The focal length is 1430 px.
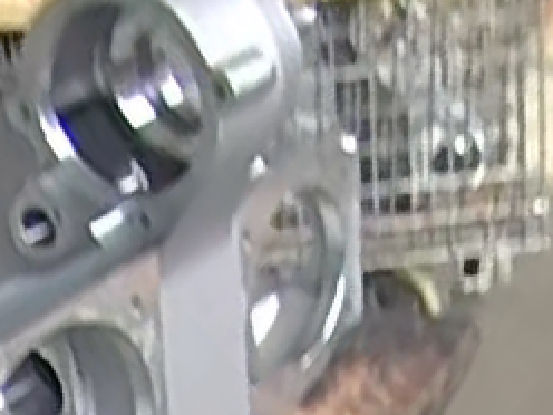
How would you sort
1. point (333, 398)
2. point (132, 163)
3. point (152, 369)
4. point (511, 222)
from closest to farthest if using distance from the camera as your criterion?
point (152, 369), point (132, 163), point (333, 398), point (511, 222)

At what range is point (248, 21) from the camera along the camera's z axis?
797mm

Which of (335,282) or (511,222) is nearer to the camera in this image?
(335,282)

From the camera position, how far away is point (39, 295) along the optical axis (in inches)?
29.27

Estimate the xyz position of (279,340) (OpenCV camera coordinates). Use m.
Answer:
(0.002, 0.095, 1.032)

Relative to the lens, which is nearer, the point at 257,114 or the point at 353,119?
the point at 257,114

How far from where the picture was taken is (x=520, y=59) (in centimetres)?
227.9

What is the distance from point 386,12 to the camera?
2.230 metres

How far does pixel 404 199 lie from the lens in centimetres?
212.7

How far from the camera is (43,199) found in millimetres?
807

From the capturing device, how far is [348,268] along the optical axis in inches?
40.59

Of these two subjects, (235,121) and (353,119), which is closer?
(235,121)

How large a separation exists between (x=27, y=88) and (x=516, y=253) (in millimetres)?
1478

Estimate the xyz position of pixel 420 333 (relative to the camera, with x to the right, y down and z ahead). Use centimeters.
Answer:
(10.8, 9.6, 110.5)

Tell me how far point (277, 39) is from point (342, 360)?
334mm

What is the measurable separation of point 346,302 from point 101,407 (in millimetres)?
279

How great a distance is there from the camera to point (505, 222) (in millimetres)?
2197

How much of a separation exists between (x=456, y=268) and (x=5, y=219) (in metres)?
1.391

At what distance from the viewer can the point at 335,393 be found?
1003 mm

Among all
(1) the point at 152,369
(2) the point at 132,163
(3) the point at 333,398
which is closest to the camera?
(1) the point at 152,369

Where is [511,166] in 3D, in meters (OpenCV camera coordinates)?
(0.345, -0.059, 2.201)

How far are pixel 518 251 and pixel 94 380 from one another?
145.9 centimetres

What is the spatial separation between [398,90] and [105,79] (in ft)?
4.591
